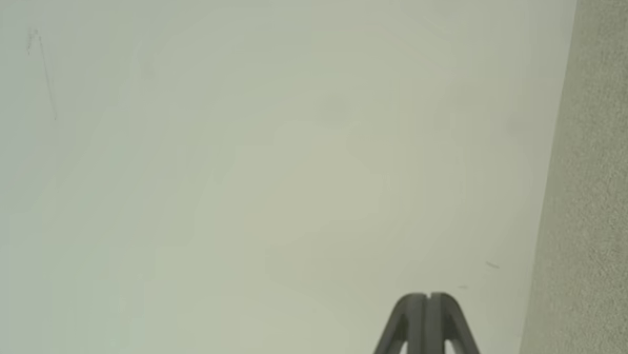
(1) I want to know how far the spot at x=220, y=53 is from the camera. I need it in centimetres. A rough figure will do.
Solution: ~58 cm
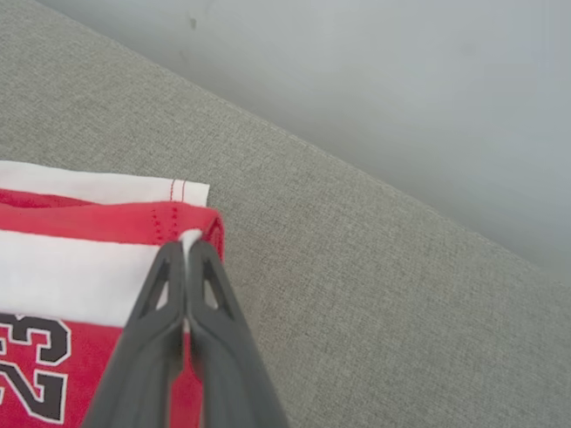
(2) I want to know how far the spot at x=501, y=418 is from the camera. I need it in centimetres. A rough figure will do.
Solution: ~21 cm
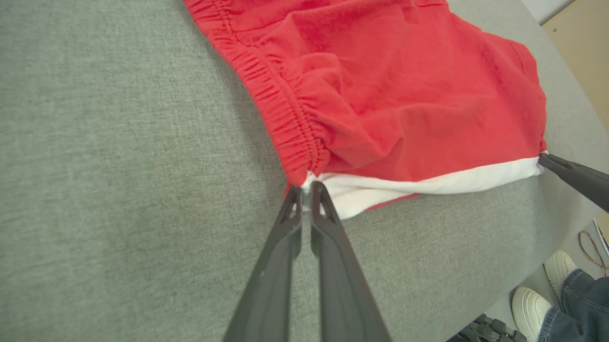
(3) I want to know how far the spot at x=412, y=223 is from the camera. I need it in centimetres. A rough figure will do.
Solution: ~15 cm
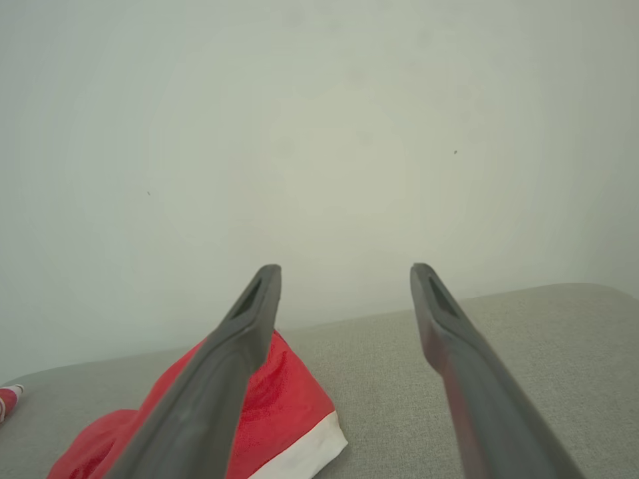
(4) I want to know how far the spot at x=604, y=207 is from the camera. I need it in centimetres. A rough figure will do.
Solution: ~53 cm
